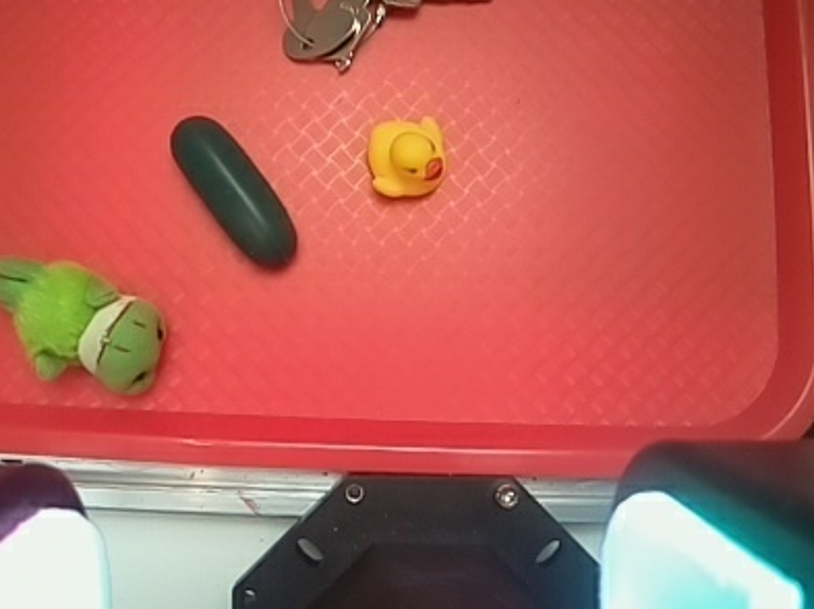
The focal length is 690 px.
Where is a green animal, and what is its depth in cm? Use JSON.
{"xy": [73, 320], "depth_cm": 26.1}
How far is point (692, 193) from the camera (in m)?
0.293
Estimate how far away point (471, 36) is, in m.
0.303
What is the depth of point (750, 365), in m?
0.287
